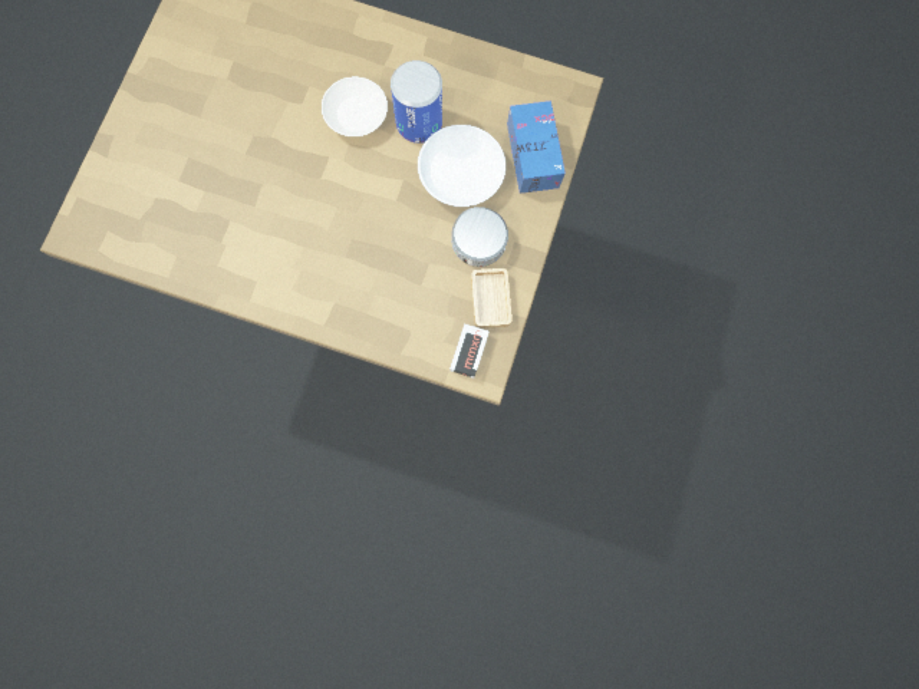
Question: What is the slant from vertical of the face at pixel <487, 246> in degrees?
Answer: about 90°

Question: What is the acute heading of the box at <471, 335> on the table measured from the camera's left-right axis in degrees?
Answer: about 72°

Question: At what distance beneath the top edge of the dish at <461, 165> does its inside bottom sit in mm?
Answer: about 21 millimetres

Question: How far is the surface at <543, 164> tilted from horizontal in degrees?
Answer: about 0°

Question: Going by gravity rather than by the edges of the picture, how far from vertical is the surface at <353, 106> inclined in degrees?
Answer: about 90°

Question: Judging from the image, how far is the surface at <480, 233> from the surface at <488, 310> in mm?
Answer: about 116 millimetres

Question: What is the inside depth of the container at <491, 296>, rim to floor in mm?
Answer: about 13 millimetres

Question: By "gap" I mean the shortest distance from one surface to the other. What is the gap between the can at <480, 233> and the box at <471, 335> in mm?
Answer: about 95 millimetres

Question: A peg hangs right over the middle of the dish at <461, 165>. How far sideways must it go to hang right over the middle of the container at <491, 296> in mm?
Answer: about 210 millimetres

